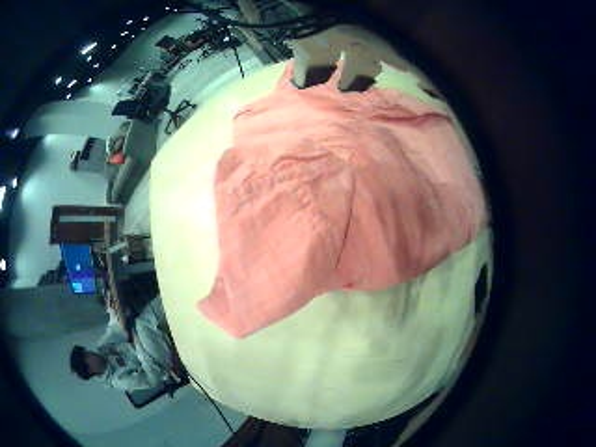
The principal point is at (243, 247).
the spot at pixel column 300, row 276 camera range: 75 millimeters
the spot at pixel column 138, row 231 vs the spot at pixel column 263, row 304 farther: the spot at pixel column 138, row 231
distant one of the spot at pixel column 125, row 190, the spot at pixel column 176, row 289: the spot at pixel column 125, row 190
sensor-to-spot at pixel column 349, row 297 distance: 121 millimeters
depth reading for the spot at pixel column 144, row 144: 1785 millimeters
